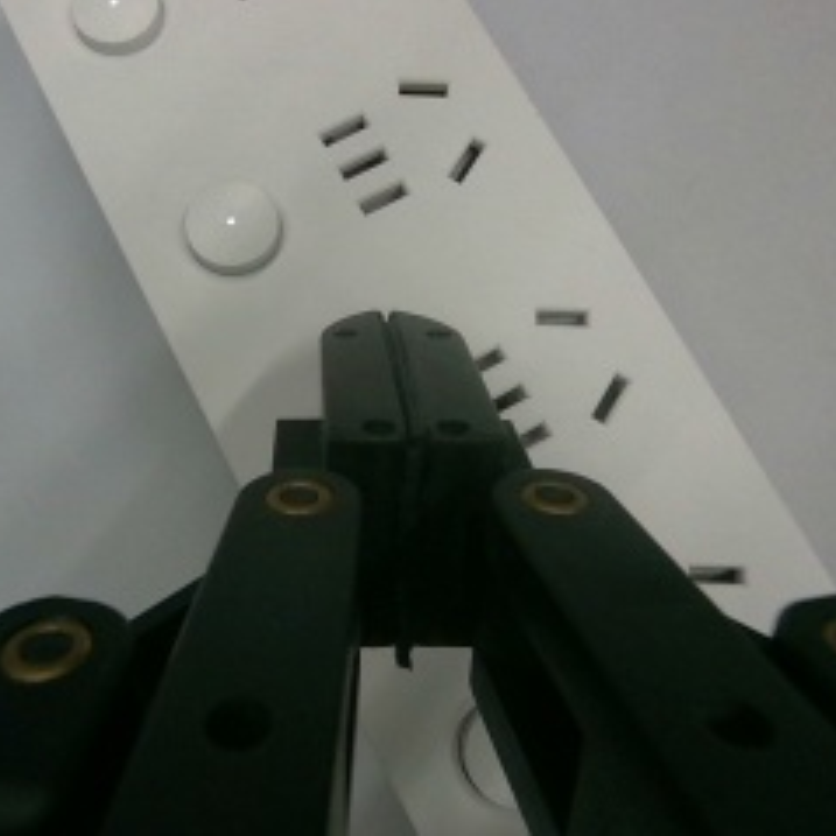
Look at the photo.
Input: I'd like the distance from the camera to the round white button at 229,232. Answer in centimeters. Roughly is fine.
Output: From where the picture was taken, the round white button at 229,232 is about 11 centimeters away.
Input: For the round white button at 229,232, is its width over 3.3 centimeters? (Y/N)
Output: N.
